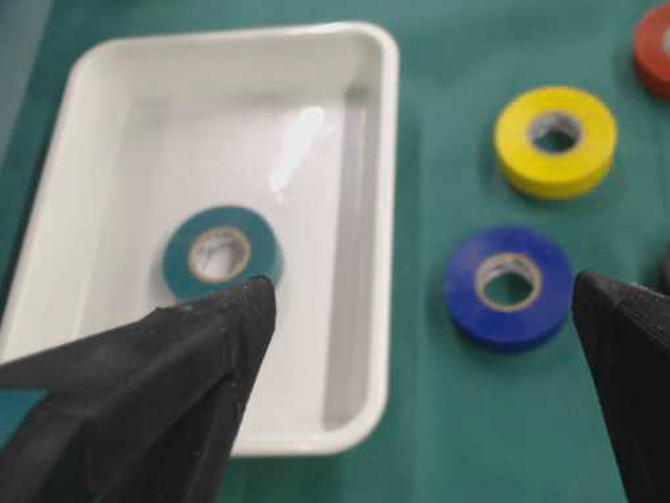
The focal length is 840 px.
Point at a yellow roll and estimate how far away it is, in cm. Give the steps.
Position in the image: (568, 171)
Opposite edges: (494, 143), (615, 143)
Size in pixels = 615 - 494 = 121 px
Physical size ~ 7.5 cm
Distance = focal length * physical size / size in pixels = 840 * 7.5 / 121 = 52.1 cm
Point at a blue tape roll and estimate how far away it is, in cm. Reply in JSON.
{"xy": [520, 326], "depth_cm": 46.7}
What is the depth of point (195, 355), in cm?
12.2
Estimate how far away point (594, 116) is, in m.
0.528
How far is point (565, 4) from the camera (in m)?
0.600
